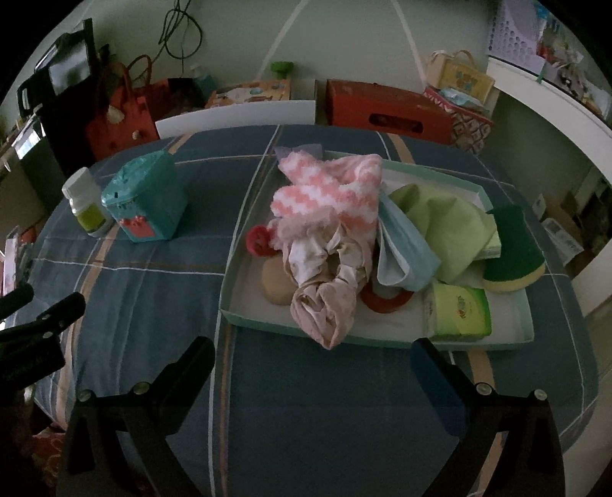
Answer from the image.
The estimated depth of the lime green cloth located at 448,224 from the camera is 20.0 cm.
The front-to-back separation from the point at 255,397 back to the point at 292,116 is 28.3 cm.
The scene depth at the green tissue pack located at 460,311 is 16.6 cm.
The range from the camera to the crumpled pale pink garment located at 324,283 is 15.7 cm.
The segment joining the lime green cloth located at 448,224 and the point at 210,353 has a length of 22.5 cm.
Along the camera's viewing axis, the fluffy pink-and-white zigzag cloth located at 332,190 is 17.0 cm out.
